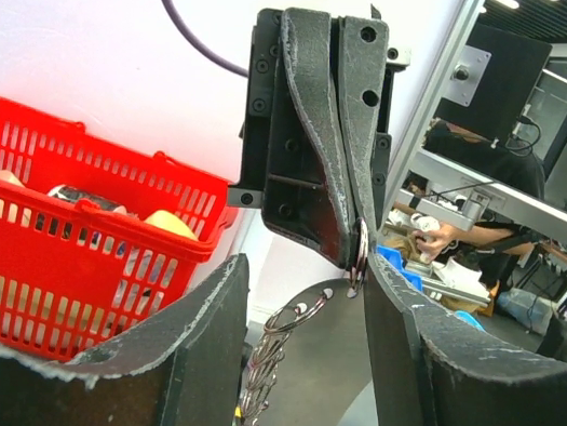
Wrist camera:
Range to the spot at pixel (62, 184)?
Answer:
~83.1 centimeters
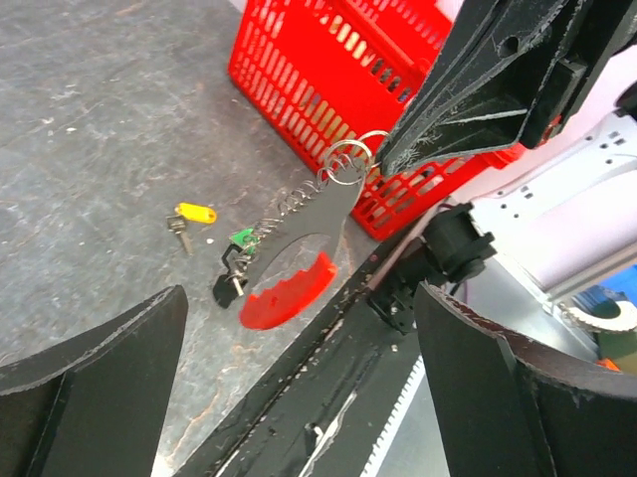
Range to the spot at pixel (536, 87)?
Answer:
~21.6 centimeters
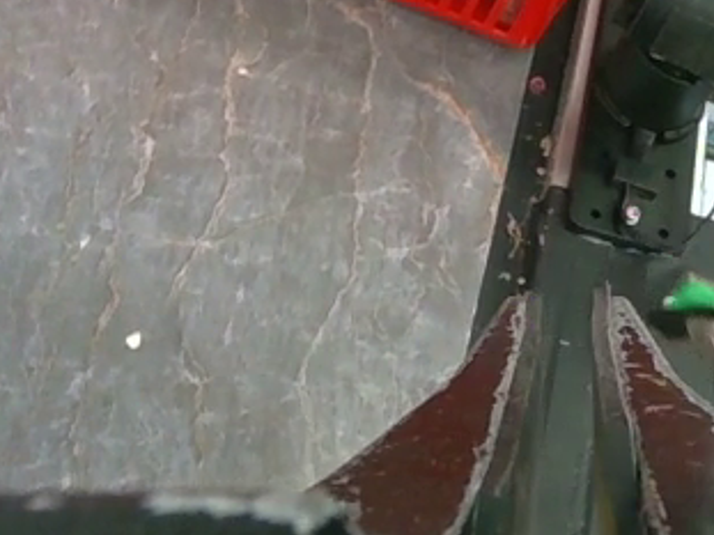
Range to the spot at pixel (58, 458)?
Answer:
~46.4 centimeters
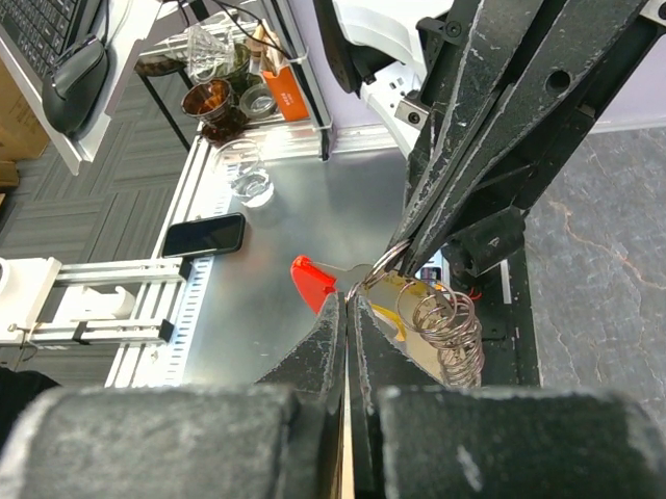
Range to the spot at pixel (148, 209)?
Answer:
~207.4 centimeters
